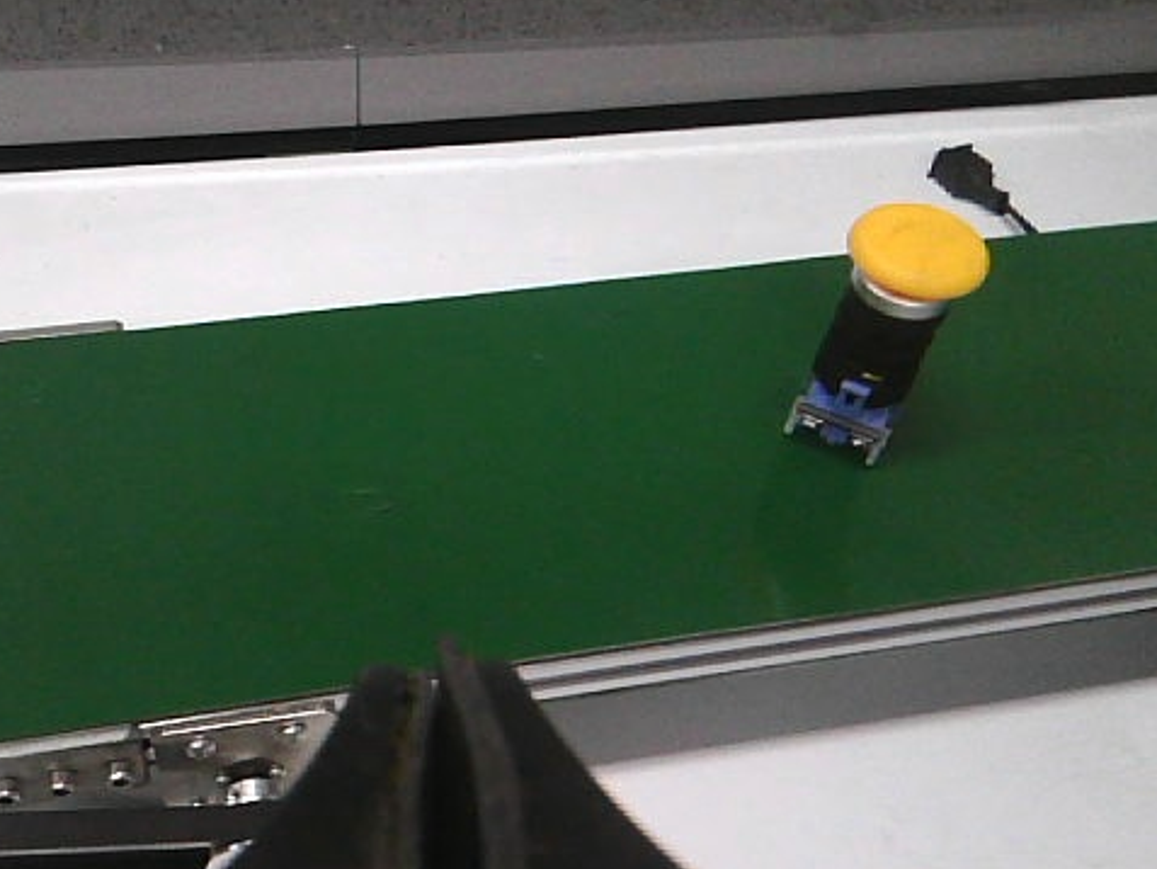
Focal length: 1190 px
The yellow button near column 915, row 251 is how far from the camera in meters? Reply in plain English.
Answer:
The depth of the yellow button near column 915, row 251 is 0.320 metres.
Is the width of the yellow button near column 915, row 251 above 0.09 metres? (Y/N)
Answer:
N
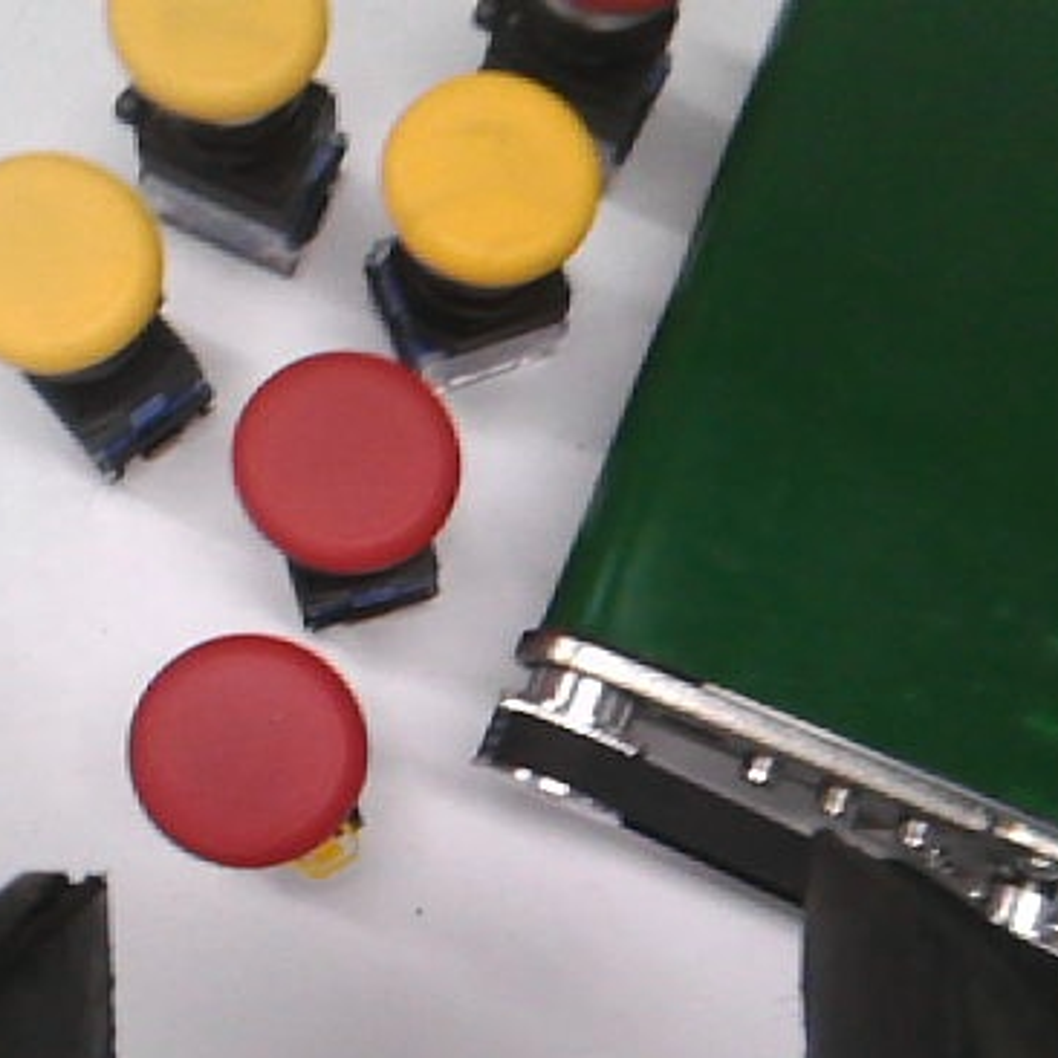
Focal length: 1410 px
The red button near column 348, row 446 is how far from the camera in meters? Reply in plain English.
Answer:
The depth of the red button near column 348, row 446 is 0.234 metres.
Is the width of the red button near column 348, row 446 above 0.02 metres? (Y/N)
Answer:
Y
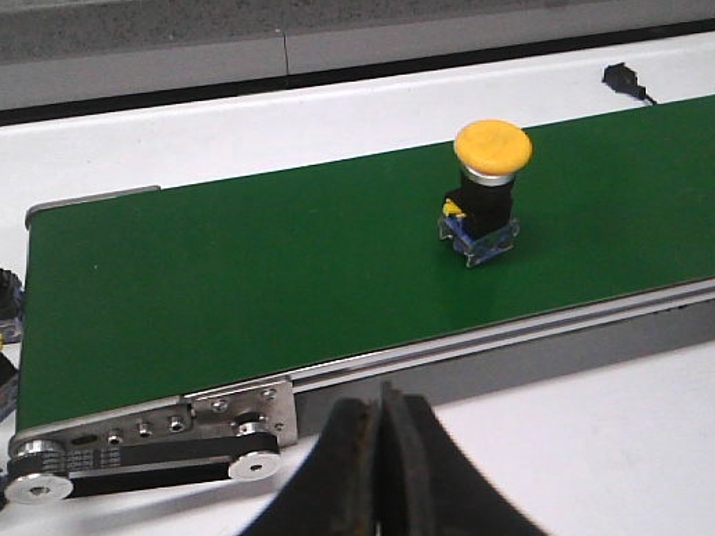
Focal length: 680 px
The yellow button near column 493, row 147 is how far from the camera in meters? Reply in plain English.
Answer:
The depth of the yellow button near column 493, row 147 is 0.330 metres.
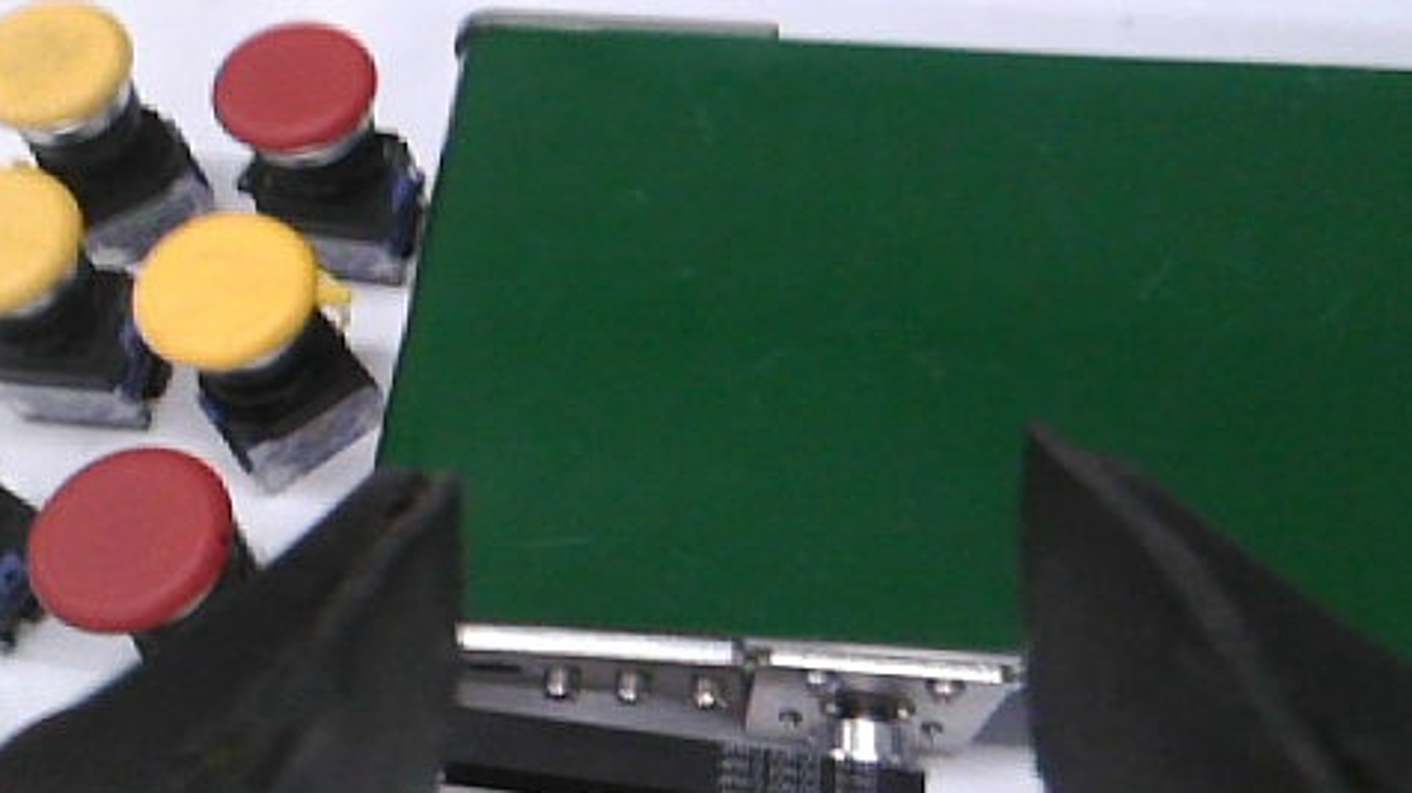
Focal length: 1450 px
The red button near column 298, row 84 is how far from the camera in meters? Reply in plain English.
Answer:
The depth of the red button near column 298, row 84 is 0.341 metres.
